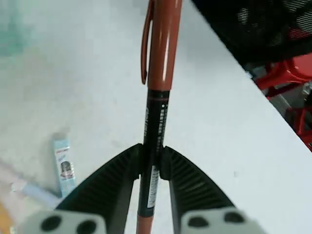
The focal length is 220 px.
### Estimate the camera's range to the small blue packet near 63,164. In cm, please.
22.9 cm

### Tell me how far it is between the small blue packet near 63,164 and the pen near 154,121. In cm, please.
15.2 cm

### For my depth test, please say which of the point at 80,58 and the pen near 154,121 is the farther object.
the point at 80,58

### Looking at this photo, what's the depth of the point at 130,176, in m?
0.107 m

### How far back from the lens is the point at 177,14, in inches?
4.0 in

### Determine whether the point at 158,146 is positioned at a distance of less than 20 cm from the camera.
yes

